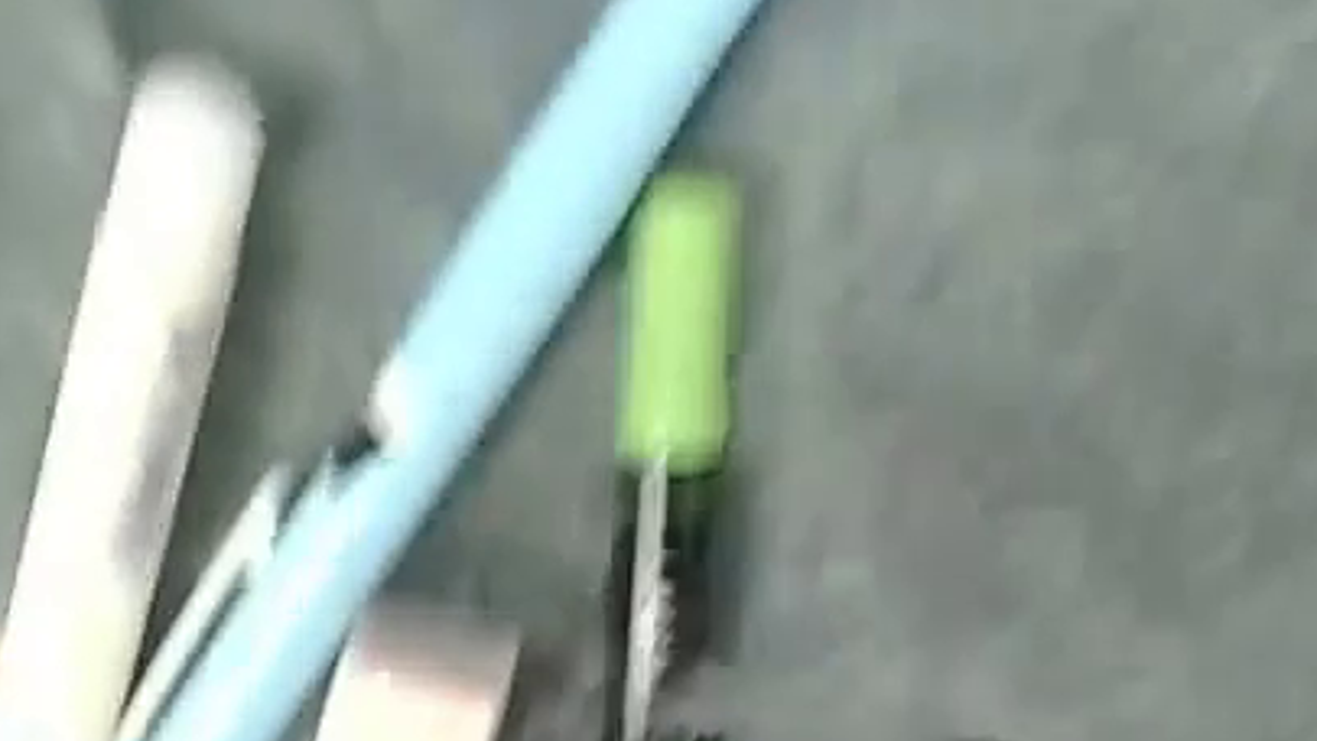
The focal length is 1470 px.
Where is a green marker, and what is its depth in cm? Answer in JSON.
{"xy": [687, 222], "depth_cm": 13.6}
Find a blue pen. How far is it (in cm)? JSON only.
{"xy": [261, 651], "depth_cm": 15.1}
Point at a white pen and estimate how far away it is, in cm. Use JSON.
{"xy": [160, 268], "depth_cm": 13.5}
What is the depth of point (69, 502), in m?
0.14
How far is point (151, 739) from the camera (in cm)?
15.5
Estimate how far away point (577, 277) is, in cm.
14.0
